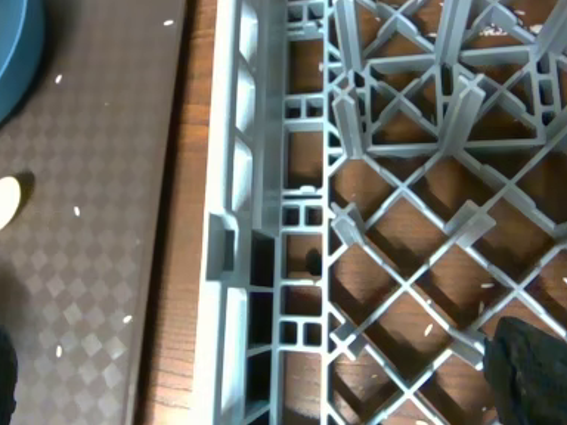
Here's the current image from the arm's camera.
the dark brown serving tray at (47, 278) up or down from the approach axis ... Down.
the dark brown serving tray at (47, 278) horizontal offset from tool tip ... Left: 139 mm.
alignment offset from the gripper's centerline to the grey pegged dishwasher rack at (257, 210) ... Right: 7 mm / down: 46 mm.
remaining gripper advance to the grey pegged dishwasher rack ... 155 mm.
